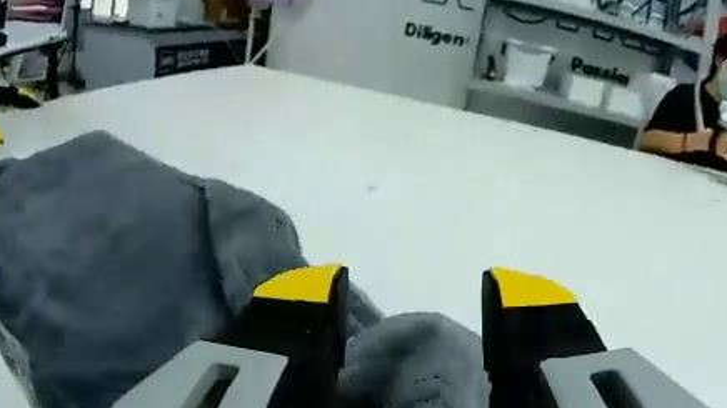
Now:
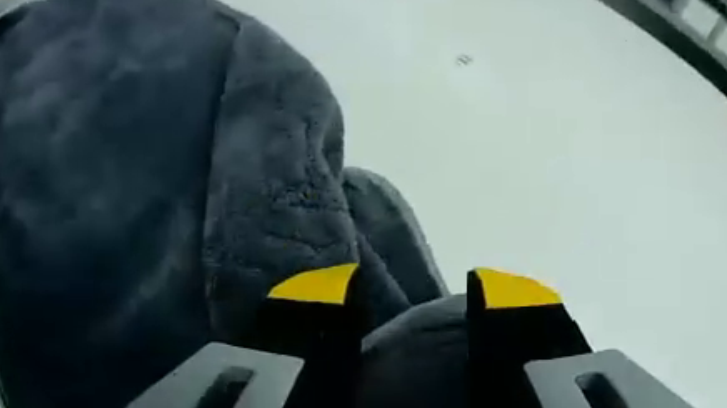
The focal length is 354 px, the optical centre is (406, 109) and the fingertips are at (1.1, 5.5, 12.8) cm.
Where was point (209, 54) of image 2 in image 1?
[183, 204]
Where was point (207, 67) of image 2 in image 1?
[180, 216]
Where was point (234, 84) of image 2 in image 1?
[218, 213]
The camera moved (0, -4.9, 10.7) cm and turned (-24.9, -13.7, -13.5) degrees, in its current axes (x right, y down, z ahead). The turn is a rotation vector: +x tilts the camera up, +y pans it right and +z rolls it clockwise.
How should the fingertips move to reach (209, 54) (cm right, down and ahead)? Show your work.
Match in image 1: (183, 204)
Lens distortion: too large to triangulate
Estimated depth ≈ 25.2 cm
Right of the camera ≈ -16.0 cm
Down from the camera ≈ -4.5 cm
Offset = (right, down, depth) − fingertips = (-16.0, -4.5, 25.2) − (1.1, 5.5, 12.8) = (-17.1, -10.0, 12.4) cm
Between the fingers? no
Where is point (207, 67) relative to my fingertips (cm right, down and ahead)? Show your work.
Match in image 1: (180, 216)
Lens distortion: too large to triangulate
Estimated depth ≈ 24.2 cm
Right of the camera ≈ -15.5 cm
Down from the camera ≈ -3.3 cm
Offset = (right, down, depth) − fingertips = (-15.5, -3.3, 24.2) − (1.1, 5.5, 12.8) = (-16.6, -8.8, 11.4) cm
Between the fingers? no
